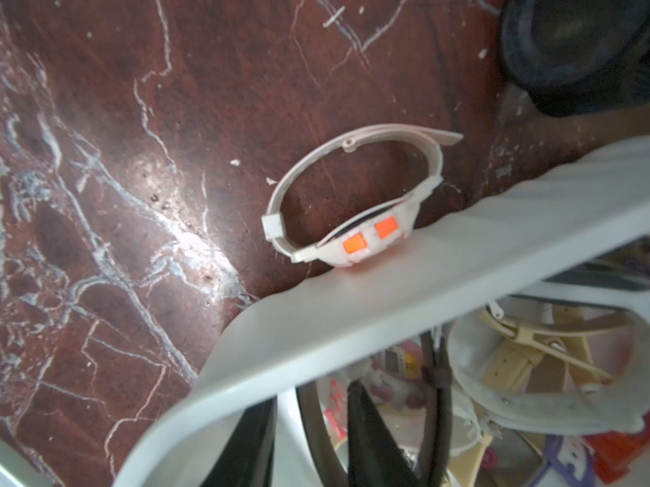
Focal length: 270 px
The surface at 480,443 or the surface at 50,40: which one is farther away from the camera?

Farther: the surface at 480,443

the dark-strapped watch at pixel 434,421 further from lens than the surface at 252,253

no

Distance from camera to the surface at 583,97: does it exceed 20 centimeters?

no

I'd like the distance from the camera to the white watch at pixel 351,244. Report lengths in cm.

8.8 centimeters from the camera.

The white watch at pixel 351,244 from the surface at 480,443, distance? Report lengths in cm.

That's roughly 10.6 centimeters.

